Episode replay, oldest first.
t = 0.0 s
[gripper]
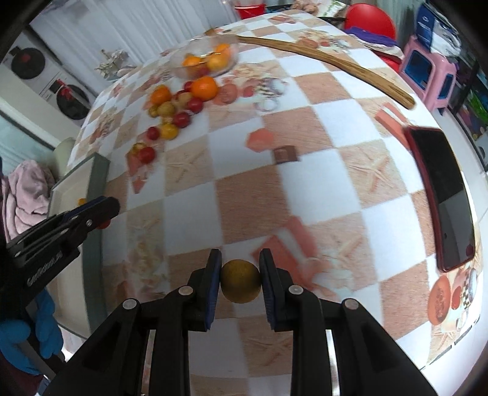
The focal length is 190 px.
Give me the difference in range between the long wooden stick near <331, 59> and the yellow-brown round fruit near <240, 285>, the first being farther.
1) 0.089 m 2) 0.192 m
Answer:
1
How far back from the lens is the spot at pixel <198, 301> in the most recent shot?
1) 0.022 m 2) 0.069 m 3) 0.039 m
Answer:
2
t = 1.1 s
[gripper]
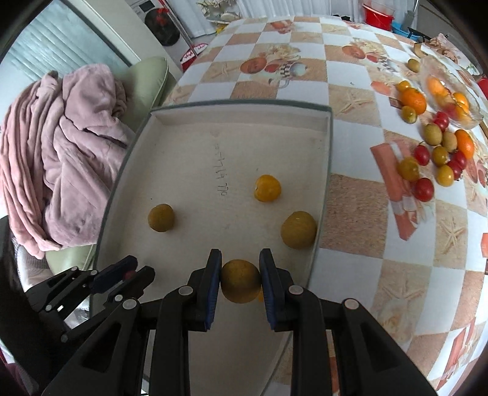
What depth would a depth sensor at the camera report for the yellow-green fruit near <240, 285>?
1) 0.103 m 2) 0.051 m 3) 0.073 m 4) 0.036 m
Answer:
1
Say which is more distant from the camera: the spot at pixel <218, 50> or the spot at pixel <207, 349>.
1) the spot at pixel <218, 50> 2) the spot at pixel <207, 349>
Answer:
1
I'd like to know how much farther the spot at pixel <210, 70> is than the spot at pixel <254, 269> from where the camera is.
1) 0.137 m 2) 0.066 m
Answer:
1
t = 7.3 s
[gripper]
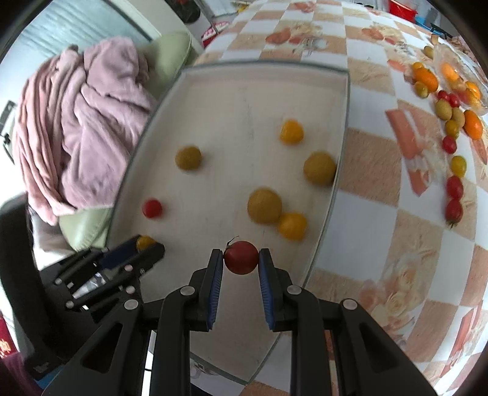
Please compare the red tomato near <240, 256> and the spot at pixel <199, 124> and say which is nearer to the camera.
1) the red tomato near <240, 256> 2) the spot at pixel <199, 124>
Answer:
1
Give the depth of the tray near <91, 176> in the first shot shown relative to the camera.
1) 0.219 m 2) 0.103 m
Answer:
1
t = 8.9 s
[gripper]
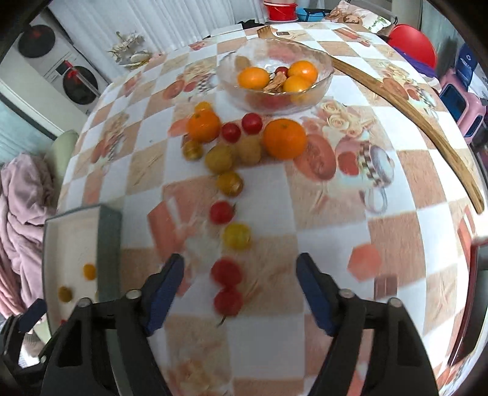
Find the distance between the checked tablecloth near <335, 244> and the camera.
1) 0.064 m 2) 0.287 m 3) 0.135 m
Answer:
3
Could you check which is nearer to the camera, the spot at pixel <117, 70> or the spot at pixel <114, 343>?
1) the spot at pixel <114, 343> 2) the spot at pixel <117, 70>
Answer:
1
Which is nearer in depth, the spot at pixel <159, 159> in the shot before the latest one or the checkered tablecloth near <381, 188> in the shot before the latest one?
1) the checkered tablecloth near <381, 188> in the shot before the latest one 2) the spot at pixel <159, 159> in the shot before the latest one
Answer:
1
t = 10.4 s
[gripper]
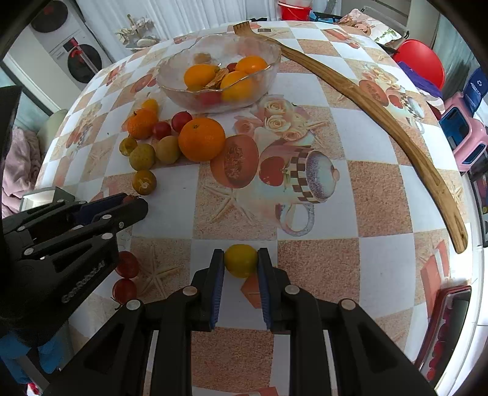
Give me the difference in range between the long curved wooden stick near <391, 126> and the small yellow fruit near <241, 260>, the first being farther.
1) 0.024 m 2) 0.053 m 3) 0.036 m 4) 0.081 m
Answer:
1
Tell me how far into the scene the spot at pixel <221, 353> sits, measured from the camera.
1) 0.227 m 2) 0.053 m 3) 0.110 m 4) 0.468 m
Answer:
3
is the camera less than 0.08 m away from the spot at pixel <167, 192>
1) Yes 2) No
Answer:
2
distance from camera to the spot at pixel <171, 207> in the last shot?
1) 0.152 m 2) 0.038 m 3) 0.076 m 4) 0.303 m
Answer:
1
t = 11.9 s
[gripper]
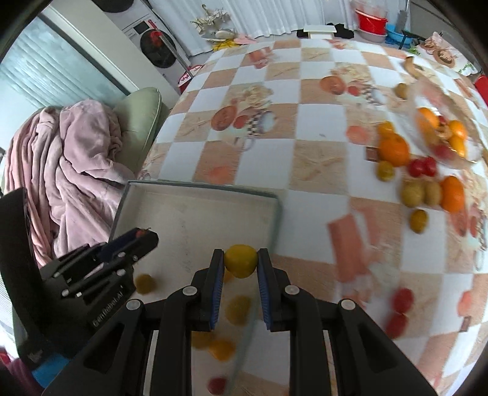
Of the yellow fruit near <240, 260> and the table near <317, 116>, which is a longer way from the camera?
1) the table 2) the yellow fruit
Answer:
1
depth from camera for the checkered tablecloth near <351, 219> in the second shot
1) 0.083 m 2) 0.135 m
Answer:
2
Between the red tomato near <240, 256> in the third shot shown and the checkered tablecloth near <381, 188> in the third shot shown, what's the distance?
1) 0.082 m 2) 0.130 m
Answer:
2
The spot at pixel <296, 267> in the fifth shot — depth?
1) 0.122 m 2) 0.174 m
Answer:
1
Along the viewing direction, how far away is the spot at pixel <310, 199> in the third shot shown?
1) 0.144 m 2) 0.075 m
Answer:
1
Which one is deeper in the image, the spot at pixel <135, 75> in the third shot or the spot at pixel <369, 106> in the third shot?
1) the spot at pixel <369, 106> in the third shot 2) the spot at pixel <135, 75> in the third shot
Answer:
2
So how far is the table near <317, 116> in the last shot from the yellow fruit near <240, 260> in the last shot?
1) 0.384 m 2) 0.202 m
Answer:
2
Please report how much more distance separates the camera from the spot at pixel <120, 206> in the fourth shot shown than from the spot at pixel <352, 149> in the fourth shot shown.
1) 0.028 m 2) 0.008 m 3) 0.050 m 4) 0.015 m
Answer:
3
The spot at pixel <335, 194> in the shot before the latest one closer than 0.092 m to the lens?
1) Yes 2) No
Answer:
2
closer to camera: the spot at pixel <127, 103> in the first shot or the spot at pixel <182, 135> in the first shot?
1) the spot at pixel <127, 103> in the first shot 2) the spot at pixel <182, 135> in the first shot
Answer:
2
